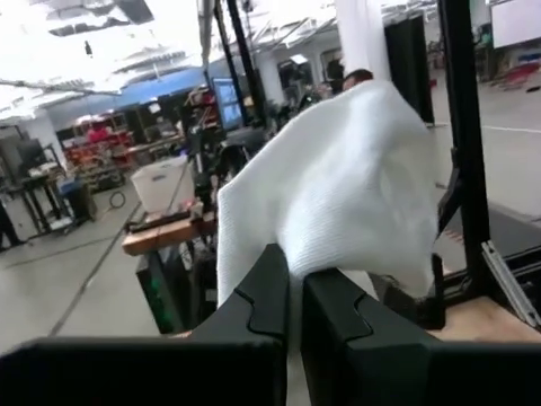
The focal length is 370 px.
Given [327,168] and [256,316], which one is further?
[327,168]

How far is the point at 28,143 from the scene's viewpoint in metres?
5.065

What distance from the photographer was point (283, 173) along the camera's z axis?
111 mm

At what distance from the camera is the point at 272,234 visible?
0.359 feet

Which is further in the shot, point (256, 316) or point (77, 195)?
point (77, 195)

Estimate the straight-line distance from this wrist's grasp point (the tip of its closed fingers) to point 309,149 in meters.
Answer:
0.036

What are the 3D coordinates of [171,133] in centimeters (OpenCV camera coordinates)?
(-147.6, -103.3, 539.7)

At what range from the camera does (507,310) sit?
26.07 inches

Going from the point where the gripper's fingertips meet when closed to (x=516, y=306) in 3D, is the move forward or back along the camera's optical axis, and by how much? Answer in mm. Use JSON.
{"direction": "forward", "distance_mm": 531}

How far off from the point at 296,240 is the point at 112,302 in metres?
3.174

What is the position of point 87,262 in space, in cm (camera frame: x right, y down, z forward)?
(-200.6, 64.8, 389.6)

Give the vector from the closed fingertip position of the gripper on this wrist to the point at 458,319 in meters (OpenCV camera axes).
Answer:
(0.337, 0.194, 0.565)

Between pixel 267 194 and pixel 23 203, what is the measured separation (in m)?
6.074

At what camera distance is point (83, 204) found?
522.7 cm

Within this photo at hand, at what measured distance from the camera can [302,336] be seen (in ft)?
0.292

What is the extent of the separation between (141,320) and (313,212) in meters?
2.714

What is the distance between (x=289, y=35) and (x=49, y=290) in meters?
4.300

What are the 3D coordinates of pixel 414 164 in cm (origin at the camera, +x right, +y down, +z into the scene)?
(4.2, -1.1, 10.9)

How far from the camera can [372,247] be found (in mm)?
97

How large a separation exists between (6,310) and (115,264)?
1.012 meters

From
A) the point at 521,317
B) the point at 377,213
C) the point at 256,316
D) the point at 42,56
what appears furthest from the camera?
the point at 42,56

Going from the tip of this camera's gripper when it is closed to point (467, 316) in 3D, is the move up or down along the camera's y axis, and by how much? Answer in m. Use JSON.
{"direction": "down", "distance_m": 0.188}

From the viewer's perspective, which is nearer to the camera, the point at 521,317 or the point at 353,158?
the point at 353,158

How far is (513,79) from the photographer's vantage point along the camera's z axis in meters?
4.990

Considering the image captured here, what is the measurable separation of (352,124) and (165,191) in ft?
6.458

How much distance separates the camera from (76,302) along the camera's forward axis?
3052 mm

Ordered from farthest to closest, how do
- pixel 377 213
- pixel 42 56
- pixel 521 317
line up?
1. pixel 42 56
2. pixel 521 317
3. pixel 377 213
